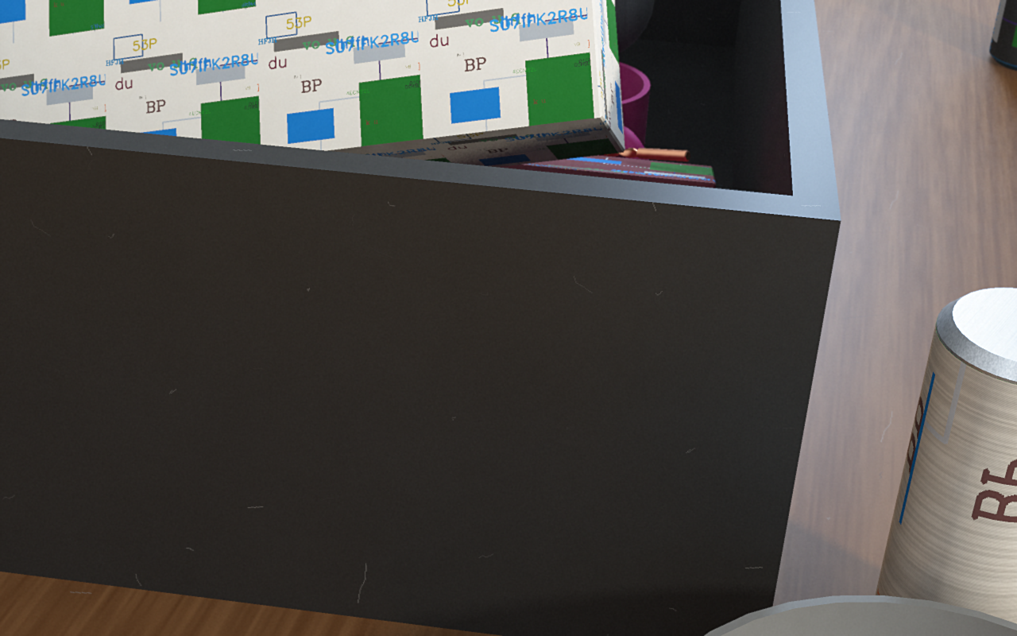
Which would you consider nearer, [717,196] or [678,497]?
[717,196]

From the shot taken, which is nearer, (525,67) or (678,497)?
(678,497)

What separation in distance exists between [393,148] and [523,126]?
0.053m

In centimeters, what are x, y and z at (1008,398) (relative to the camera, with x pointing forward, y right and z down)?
(42.0, 14.3, 2.3)

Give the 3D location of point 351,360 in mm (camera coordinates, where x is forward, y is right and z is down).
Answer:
(457, -49, 13)

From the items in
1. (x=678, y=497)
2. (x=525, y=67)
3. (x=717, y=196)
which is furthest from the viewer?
(x=525, y=67)

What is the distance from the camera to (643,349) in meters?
0.440

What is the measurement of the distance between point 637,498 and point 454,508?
2.36 inches

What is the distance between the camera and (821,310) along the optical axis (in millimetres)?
425

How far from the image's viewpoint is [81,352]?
470mm

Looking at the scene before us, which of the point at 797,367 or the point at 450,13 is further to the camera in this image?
the point at 450,13

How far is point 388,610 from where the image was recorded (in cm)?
50.8

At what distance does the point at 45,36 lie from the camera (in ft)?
1.940

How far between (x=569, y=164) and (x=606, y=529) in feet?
0.662

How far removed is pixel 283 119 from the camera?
1.845 ft

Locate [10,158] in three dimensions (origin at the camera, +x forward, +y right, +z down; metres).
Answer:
(0.437, -0.147, -0.047)

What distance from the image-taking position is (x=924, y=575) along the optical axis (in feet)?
1.521

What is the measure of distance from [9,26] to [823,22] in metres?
0.635

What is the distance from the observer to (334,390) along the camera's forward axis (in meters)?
0.464

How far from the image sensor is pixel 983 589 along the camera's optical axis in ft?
1.491

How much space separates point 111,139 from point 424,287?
0.102 meters

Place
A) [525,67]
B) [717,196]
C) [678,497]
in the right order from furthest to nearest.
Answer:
[525,67] → [678,497] → [717,196]

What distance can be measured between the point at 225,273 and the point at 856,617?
0.217 meters
